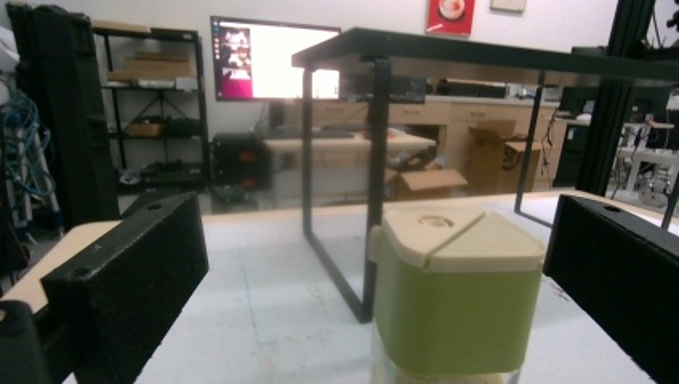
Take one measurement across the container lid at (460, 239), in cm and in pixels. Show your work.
Actual size ≈ 6.0 cm
Edges: (388, 239), (535, 239)
Apparent size = 535 - 388 = 147 px
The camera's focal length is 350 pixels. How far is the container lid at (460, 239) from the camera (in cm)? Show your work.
Distance from the camera = focal length * actual size / apparent size = 350 * 6.0 / 147 = 14.3 cm
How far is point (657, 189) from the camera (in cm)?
259.2
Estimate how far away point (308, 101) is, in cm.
40.6
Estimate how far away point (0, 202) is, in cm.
160.2
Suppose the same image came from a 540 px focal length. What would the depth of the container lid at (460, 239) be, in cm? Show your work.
Distance from the camera = focal length * actual size / apparent size = 540 * 6.0 / 147 = 22.0 cm
